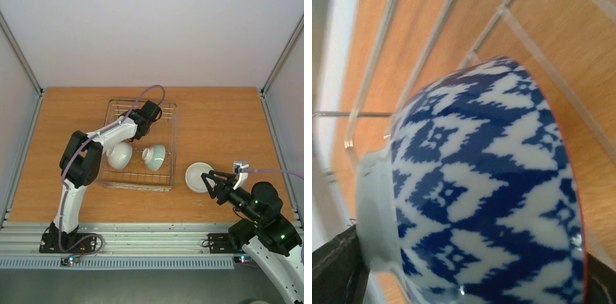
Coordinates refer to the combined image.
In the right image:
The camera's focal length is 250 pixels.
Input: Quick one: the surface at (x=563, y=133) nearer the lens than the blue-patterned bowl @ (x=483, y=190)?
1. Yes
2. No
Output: 2.
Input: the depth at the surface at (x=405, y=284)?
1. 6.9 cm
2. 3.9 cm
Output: 1.
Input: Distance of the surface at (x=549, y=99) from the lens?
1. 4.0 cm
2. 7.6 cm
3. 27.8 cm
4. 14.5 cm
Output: 4.
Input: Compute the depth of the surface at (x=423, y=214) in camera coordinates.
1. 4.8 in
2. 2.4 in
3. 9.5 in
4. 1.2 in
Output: 2.
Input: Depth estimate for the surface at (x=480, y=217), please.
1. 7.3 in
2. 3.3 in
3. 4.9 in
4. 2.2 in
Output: 4.
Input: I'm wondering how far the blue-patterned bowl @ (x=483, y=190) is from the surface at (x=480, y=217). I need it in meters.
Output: 0.006 m
